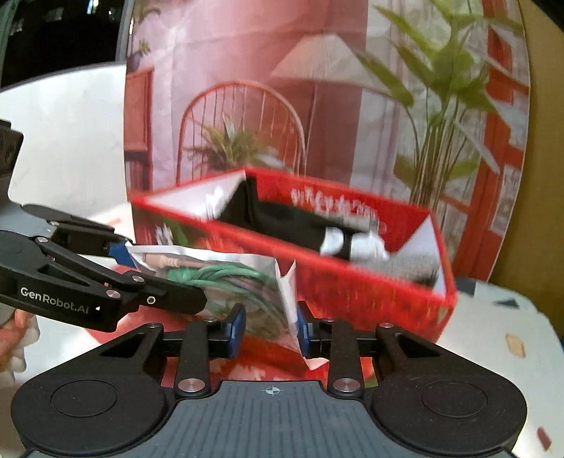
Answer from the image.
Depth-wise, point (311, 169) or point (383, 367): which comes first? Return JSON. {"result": "point (383, 367)"}
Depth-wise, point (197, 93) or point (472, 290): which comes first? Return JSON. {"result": "point (472, 290)"}
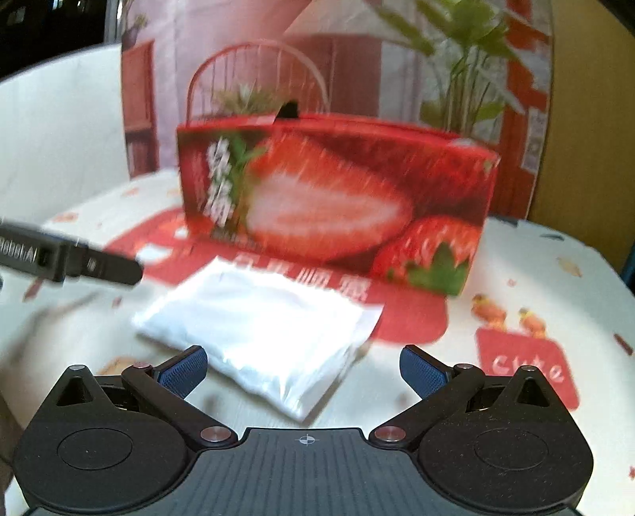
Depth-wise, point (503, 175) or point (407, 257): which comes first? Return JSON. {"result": "point (407, 257)"}
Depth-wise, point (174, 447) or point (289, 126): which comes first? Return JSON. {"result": "point (174, 447)"}
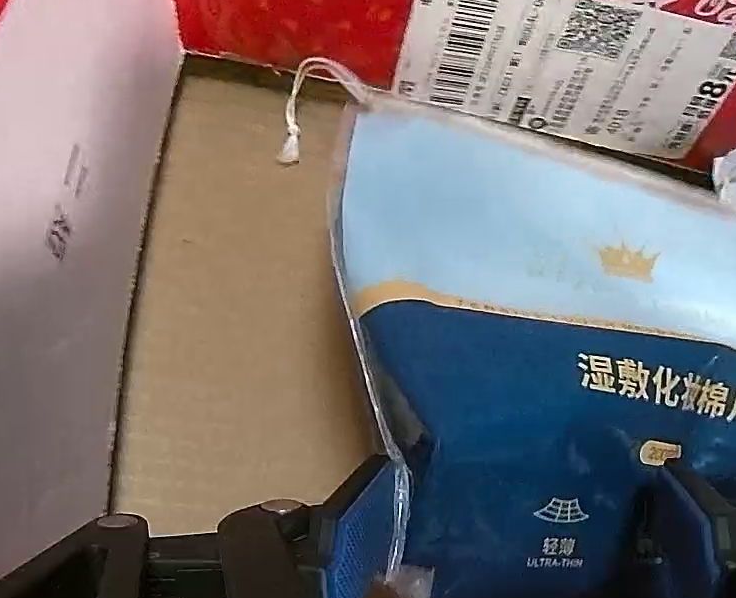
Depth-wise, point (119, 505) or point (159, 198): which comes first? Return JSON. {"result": "point (119, 505)"}
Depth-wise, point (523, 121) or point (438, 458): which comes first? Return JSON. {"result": "point (438, 458)"}
